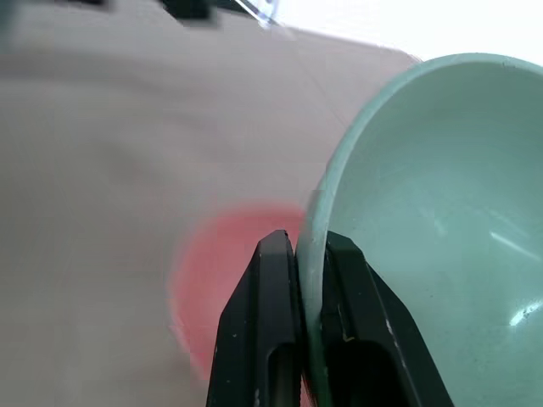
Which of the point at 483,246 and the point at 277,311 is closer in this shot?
the point at 277,311

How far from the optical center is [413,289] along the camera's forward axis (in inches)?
4.96

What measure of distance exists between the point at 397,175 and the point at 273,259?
6.8cm

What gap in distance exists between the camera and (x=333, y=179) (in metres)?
0.072

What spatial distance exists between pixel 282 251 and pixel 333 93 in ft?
1.580

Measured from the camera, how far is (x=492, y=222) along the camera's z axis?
0.447ft

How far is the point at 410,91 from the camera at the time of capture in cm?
8.2

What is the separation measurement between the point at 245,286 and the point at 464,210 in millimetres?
107

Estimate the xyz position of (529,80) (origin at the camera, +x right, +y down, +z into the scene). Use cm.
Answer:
(7.7, -3.6, 9.7)

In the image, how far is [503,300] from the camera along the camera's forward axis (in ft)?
0.439

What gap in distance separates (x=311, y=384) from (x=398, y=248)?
7.6cm

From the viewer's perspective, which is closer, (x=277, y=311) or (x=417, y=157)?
(x=277, y=311)

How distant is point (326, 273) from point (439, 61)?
0.193 ft

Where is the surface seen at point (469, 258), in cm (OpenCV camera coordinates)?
(8.2, 2.2, 13.4)

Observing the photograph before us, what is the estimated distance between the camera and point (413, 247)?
5.01 inches

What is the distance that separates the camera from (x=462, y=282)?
0.435ft

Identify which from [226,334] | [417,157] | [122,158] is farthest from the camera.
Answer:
[122,158]

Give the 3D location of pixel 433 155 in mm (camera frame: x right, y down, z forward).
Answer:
(61, -18, 122)

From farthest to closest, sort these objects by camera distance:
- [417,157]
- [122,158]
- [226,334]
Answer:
1. [122,158]
2. [417,157]
3. [226,334]

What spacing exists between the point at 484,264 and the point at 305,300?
0.350 feet

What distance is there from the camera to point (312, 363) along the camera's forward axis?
63mm

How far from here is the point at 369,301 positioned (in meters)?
0.063
